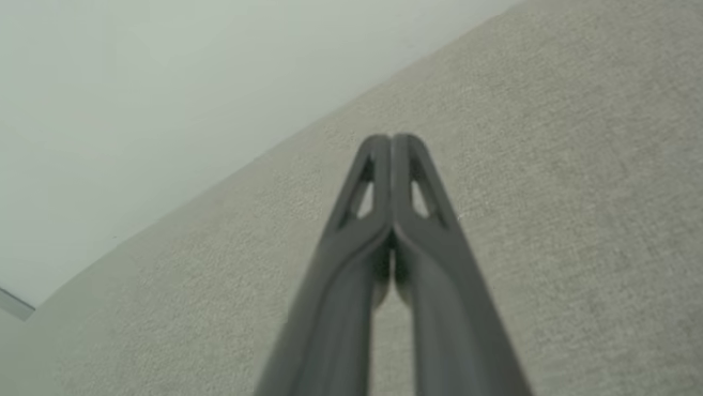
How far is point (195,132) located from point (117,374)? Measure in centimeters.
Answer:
around 43.0 cm
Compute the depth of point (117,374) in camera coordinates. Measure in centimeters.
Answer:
around 40.7 cm
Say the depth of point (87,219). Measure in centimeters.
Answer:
around 93.1 cm
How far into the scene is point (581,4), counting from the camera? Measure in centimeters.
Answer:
around 32.9 cm
